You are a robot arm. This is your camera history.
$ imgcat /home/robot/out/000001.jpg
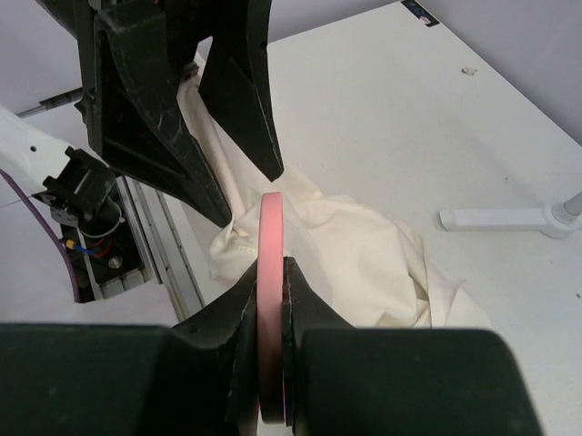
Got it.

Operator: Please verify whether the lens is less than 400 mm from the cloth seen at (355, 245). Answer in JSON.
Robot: {"value": false}
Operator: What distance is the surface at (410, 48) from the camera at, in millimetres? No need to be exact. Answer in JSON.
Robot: {"value_mm": 757}
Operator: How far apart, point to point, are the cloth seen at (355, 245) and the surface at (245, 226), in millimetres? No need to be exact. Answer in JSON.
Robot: {"value_mm": 340}
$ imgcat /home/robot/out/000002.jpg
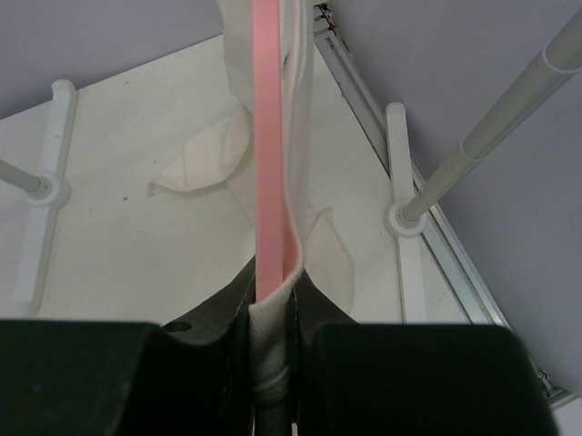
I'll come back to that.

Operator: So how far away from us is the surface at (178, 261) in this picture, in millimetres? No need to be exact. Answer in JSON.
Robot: {"value_mm": 532}
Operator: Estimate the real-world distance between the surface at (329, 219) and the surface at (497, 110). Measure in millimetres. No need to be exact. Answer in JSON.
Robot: {"value_mm": 311}
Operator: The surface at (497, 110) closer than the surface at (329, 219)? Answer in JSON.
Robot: {"value": true}
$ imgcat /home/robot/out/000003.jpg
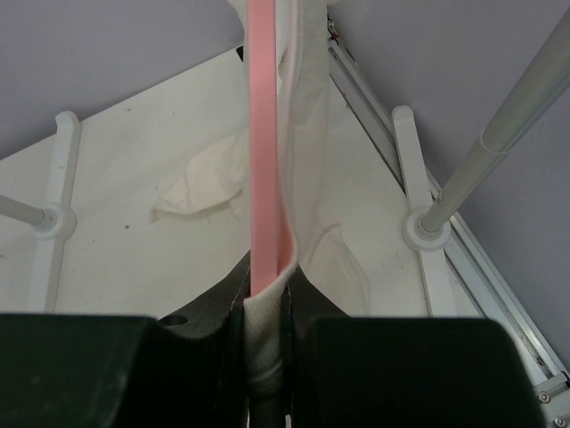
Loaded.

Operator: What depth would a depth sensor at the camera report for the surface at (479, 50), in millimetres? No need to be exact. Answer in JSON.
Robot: {"value_mm": 345}
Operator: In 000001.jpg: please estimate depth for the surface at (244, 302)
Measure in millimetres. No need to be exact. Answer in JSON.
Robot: {"value_mm": 95}
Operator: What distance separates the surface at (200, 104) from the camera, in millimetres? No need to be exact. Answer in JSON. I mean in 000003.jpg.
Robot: {"value_mm": 577}
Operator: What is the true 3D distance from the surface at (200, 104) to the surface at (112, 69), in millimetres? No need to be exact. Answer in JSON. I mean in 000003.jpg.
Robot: {"value_mm": 143}
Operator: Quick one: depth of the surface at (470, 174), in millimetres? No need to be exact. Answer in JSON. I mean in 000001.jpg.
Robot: {"value_mm": 603}
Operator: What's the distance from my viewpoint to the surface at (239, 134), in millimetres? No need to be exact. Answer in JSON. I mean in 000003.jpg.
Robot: {"value_mm": 545}
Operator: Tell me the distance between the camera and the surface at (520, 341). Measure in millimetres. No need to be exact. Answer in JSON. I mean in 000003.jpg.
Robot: {"value_mm": 442}
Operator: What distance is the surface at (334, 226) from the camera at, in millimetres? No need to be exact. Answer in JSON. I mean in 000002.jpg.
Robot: {"value_mm": 540}
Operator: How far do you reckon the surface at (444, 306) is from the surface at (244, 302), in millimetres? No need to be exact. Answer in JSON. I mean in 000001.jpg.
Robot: {"value_mm": 431}
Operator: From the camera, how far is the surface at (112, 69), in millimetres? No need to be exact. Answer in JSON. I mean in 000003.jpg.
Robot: {"value_mm": 542}
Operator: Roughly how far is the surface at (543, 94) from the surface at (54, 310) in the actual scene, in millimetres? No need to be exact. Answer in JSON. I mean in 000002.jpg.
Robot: {"value_mm": 620}
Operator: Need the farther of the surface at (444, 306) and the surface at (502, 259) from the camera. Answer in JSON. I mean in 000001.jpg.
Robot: {"value": "surface at (502, 259)"}
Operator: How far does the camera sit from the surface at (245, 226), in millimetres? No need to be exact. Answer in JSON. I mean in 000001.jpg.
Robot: {"value_mm": 207}
